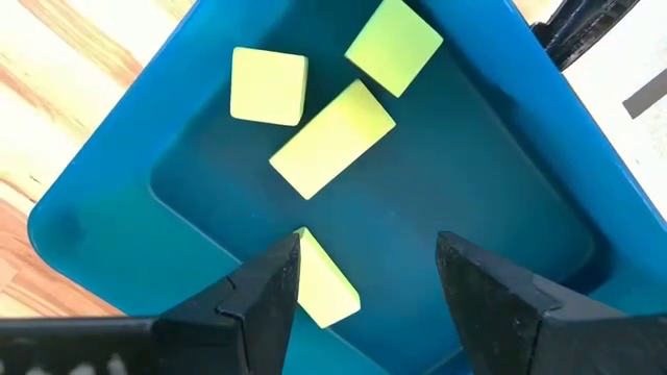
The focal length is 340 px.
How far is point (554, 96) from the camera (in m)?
0.124
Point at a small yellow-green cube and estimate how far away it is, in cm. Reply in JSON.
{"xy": [269, 72], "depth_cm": 14.0}
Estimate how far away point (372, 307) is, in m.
0.229
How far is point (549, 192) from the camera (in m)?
0.201
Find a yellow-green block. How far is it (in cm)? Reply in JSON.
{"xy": [352, 121], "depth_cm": 16.6}
